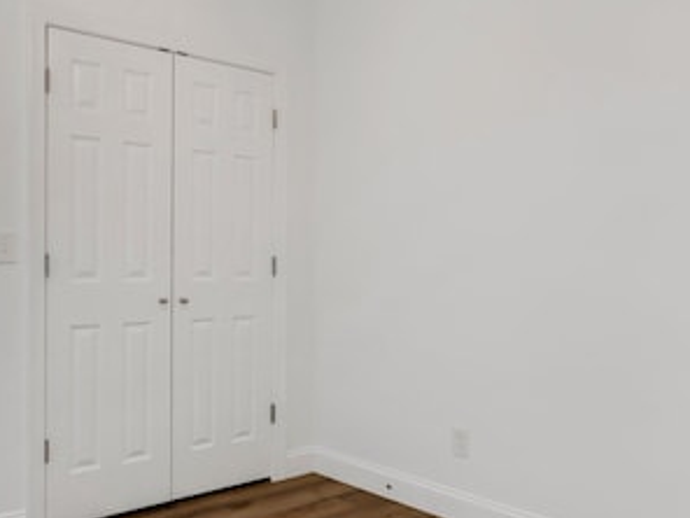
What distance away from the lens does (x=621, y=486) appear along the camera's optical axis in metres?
2.75

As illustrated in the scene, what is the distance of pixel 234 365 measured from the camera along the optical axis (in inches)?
134

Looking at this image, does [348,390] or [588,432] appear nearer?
[588,432]

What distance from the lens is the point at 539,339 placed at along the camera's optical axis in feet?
9.68

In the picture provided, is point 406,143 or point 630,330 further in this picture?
point 406,143

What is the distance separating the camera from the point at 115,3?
2.89 m

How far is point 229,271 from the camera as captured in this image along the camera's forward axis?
11.0ft

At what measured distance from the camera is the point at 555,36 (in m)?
2.91

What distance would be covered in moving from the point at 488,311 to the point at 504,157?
0.64 metres

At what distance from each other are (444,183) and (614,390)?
3.52 ft

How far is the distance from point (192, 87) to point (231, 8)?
488 millimetres

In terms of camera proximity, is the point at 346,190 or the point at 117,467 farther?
the point at 346,190

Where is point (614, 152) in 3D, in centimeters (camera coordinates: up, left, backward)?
(38, -93, -277)

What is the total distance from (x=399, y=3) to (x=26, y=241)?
2.05 m

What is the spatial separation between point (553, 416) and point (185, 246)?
170 cm

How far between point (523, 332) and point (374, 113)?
1.26m

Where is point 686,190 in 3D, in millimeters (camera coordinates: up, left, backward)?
(226, -1097, -2615)

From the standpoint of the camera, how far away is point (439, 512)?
3.21 meters

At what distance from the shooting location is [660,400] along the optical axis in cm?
268

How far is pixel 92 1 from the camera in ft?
9.21

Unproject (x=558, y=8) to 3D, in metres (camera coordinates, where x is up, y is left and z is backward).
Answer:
(0.96, -0.78, -2.90)
